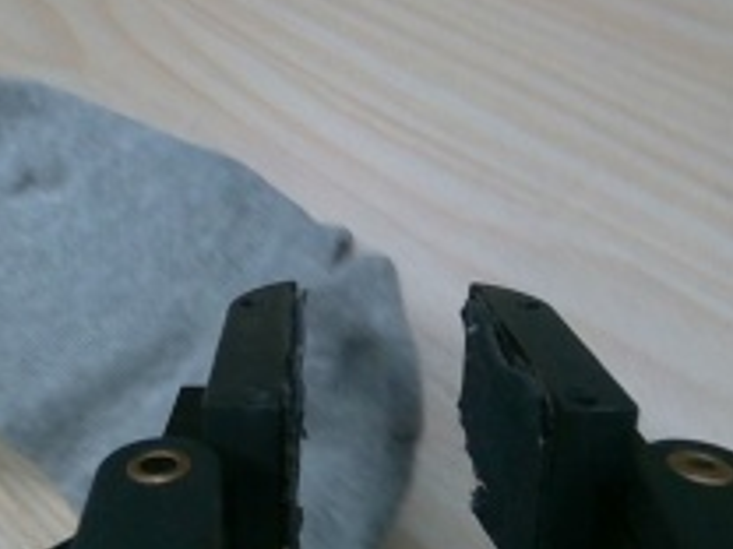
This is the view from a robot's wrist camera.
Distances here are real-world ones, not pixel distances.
[request] Straight-line distance, the spot at pixel (371,543) to the spot at pixel (139,402)? No need to be exact.
[reply] 0.06 metres
[request] Find which of the spot at pixel (29,170) and the spot at pixel (371,543) lies farther from the camera.
[reply] the spot at pixel (29,170)
[request] How far are the spot at pixel (29,170) and the spot at pixel (146,297) from each other? No need to be exact.
[reply] 0.05 metres
[request] From the camera, how far is the spot at pixel (146,297)? No need to be exact.
[reply] 0.16 metres
[request] Let me know the depth of the spot at pixel (357,181). No need to be exact.
[reply] 0.18 metres
[request] Find the real distance, not the image one, between the spot at pixel (724,114) and the spot at pixel (333,346). No need to be exact.
[reply] 0.11 metres
[request] What's the depth of the spot at pixel (724,114) in this frame? No need to be exact.
[reply] 0.19 metres
[request] Is the spot at pixel (333,346) less than 0.08 metres from the camera? True or false?
[reply] false
